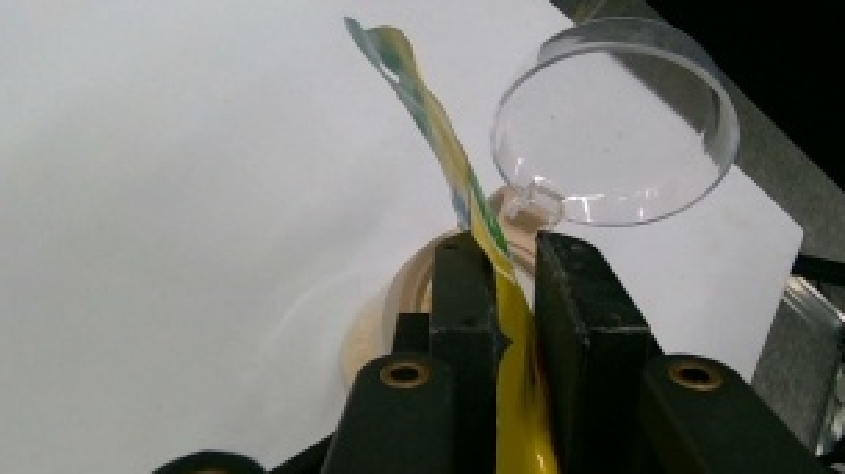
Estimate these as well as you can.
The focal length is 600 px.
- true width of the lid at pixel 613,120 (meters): 0.075
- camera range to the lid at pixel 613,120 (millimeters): 199
